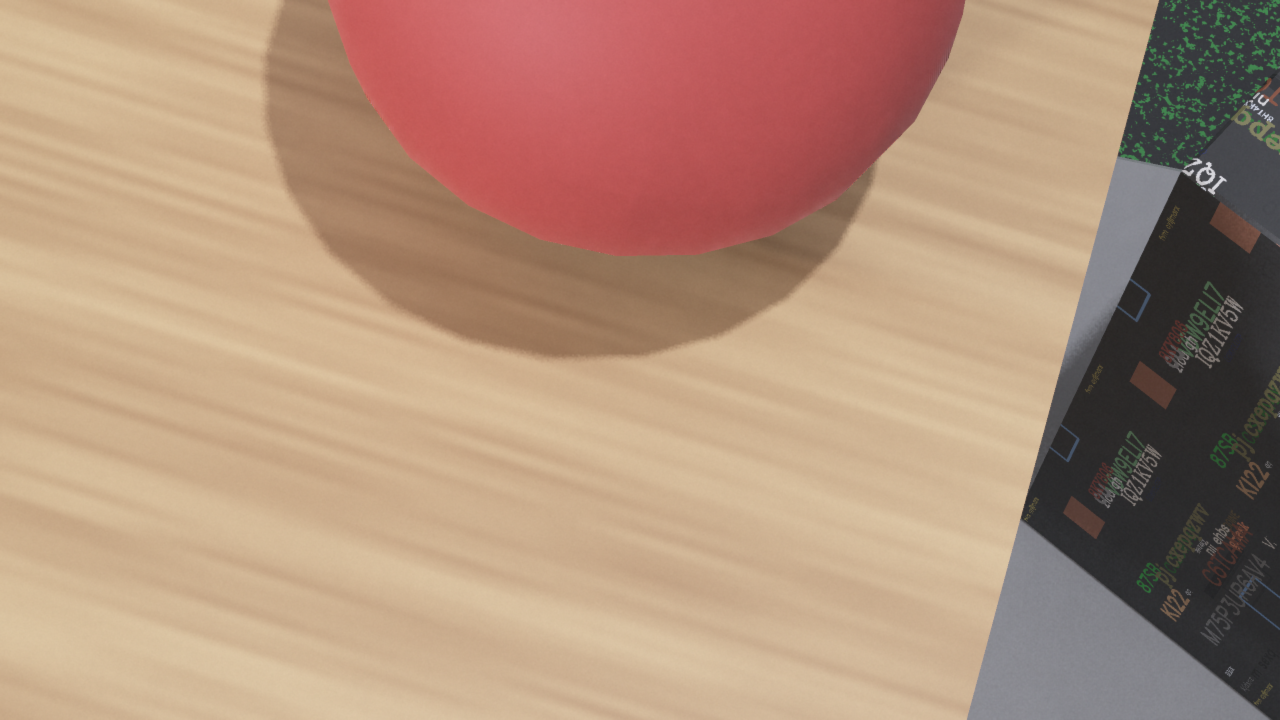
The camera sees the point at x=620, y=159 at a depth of 28.5 centimetres.
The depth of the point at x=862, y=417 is 31.7 centimetres.
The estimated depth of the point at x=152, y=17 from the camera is 33.1 centimetres.
